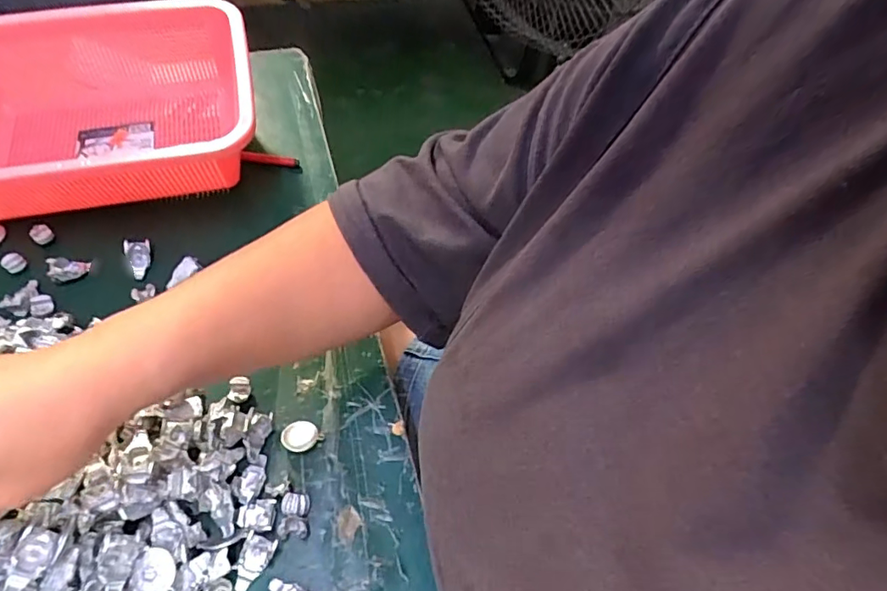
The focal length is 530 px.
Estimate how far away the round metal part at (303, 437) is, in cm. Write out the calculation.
Endpoints: (279, 439), (322, 439)
True span ~ 2.8 cm
Span in pixels = 322 - 279 = 43 px
Depth = focal length * true span / span in pixels = 530 * 2.8 / 43 = 34.5 cm
